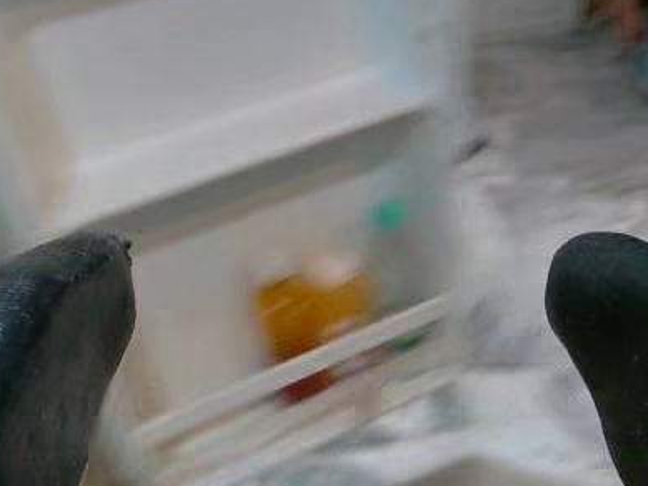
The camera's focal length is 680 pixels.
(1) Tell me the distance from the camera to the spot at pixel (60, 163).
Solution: 518 mm
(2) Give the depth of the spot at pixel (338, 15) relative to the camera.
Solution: 549 mm
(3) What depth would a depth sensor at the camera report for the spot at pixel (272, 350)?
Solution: 658 mm
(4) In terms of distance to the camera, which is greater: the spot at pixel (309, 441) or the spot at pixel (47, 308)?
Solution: the spot at pixel (309, 441)
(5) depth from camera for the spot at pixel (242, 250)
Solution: 612 mm
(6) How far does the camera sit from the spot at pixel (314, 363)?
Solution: 632 mm
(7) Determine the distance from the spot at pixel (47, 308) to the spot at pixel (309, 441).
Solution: 647 mm
